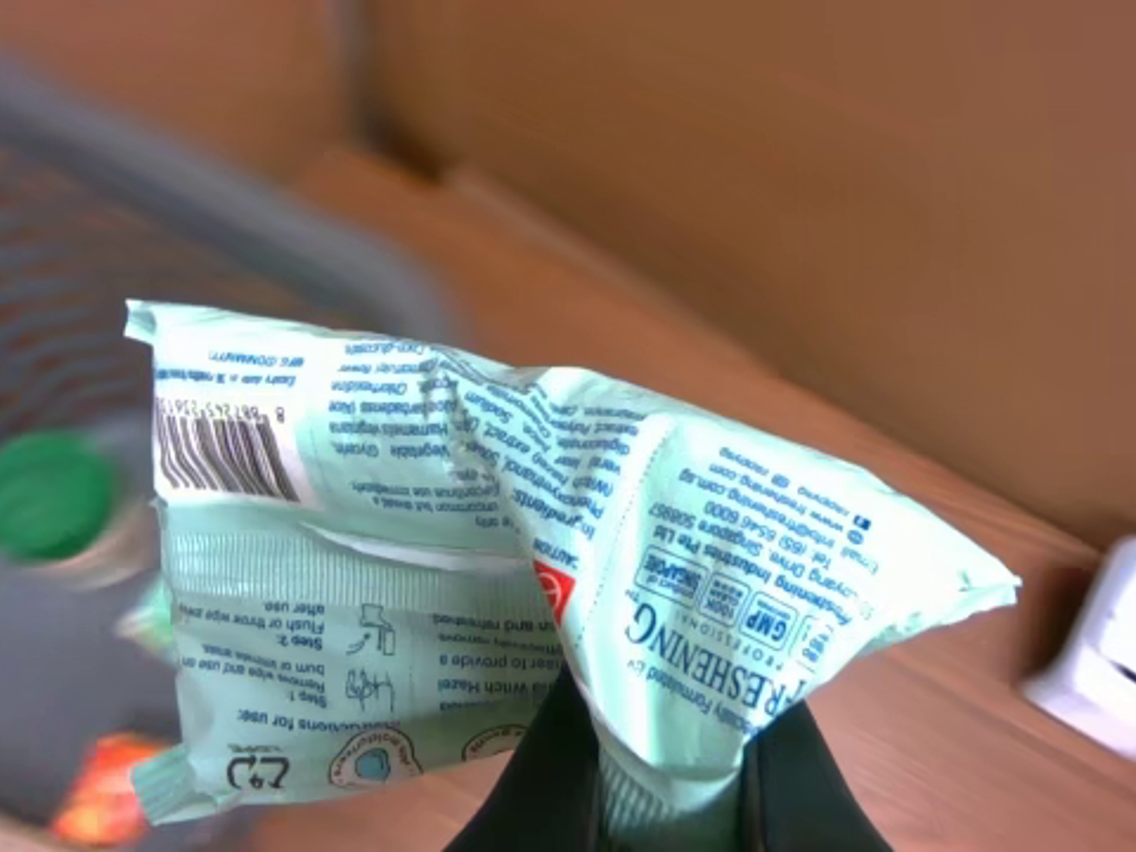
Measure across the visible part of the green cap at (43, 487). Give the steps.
True span: about 6.6 cm
Edges: (10, 555), (71, 433)
Span in pixels = sqrt((71 - 10)^2 + (555 - 433)^2) = 136 px
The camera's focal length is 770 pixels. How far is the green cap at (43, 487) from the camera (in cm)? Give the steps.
Depth = focal length * true span / span in pixels = 770 * 6.6 / 136 = 37.4 cm
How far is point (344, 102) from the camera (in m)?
0.680
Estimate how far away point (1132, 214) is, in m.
0.401
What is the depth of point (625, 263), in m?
0.660
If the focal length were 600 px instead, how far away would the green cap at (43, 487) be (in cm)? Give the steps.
Depth = focal length * true span / span in pixels = 600 * 6.6 / 136 = 29.1 cm
